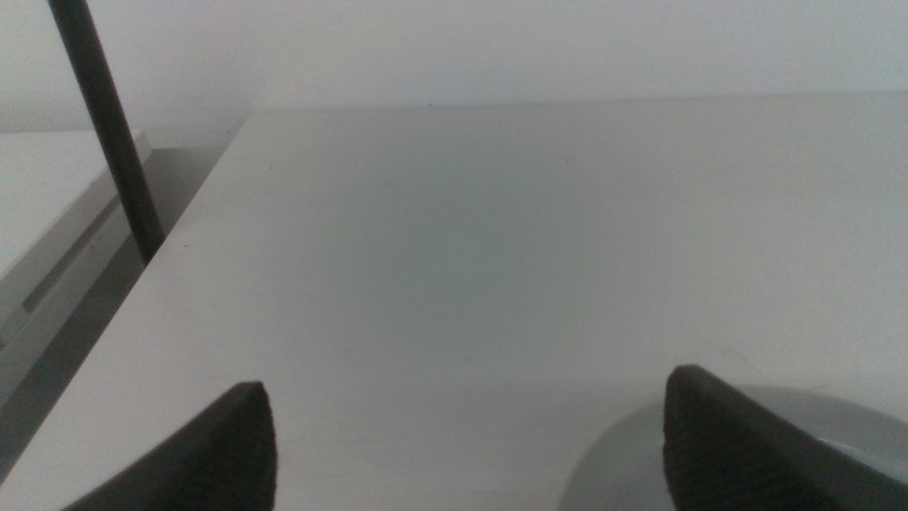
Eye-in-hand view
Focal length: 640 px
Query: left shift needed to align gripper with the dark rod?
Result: yep
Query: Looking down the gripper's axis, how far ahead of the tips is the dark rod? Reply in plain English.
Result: Still 31 centimetres.
